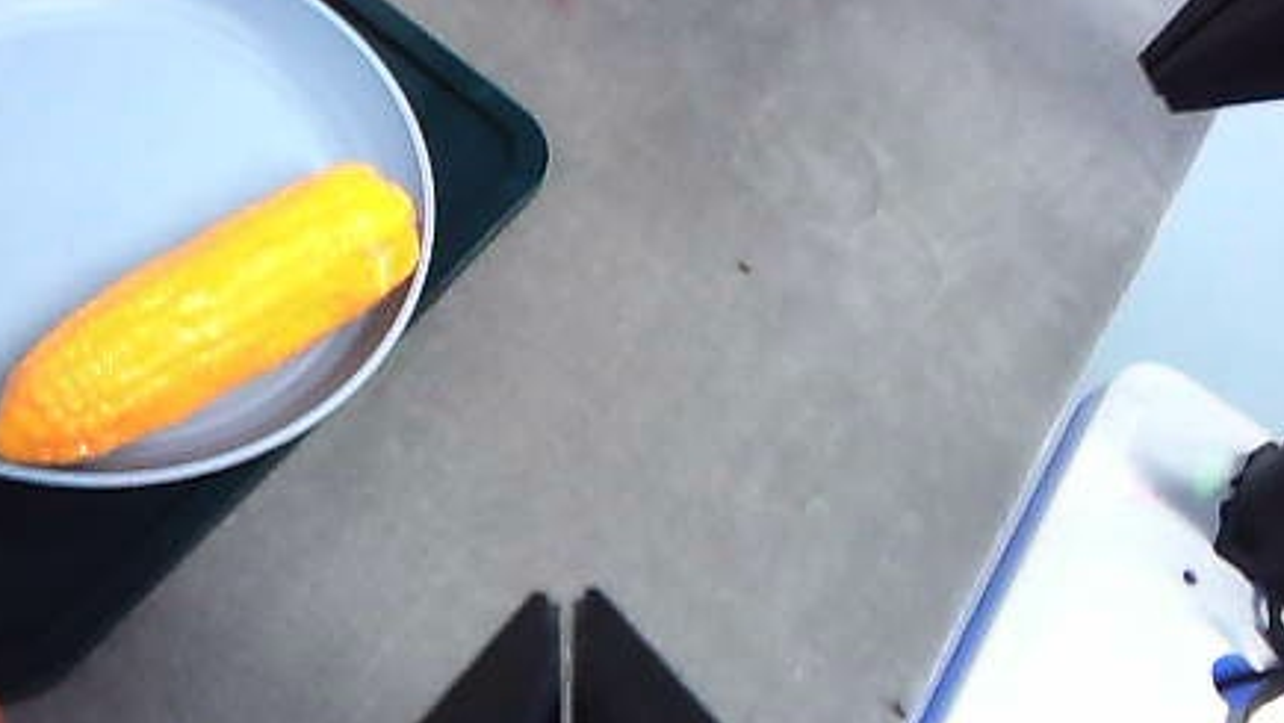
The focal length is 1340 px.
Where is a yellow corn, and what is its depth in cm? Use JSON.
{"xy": [234, 302], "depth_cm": 39.6}
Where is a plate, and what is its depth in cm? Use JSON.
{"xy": [36, 98], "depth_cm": 45.4}
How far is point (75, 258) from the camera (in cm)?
42.9
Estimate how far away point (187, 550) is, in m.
0.39
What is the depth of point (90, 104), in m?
0.46
